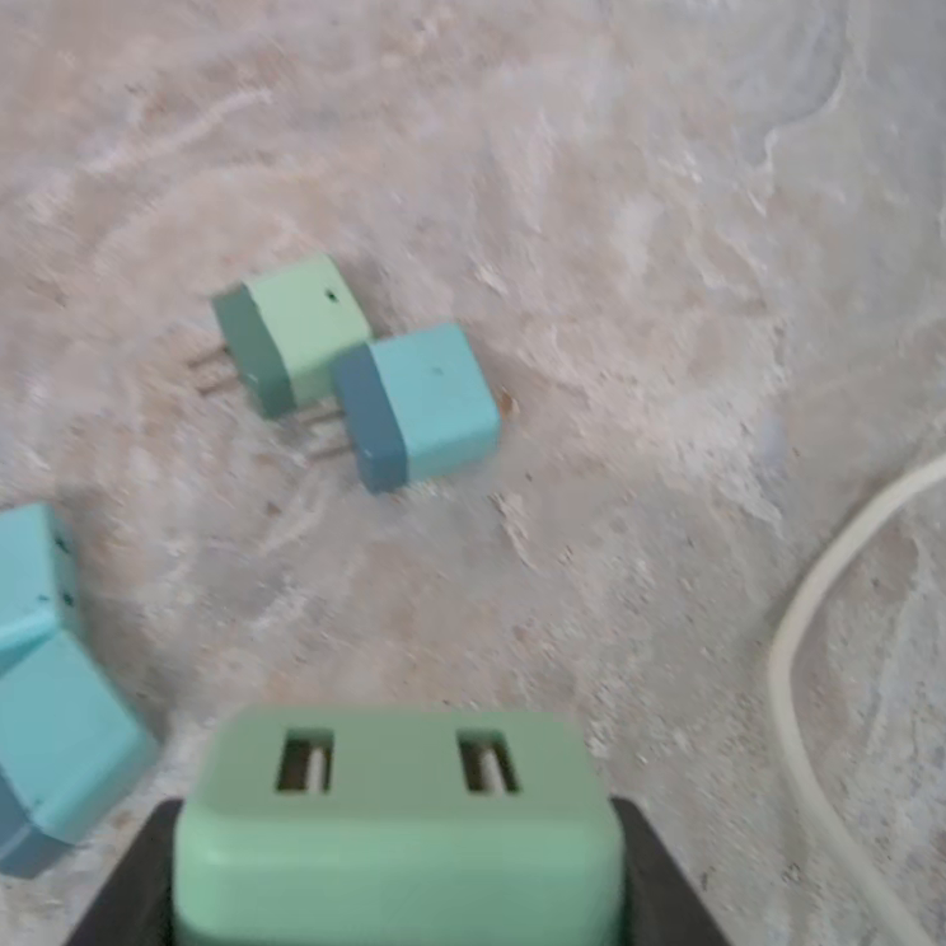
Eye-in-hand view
What's the depth to the teal plug at <416, 397> in metres? Digits only.
=> 0.270
Looking at the picture, what's the actual width of the teal plug at <416, 397> in metres? Digits only.
=> 0.047
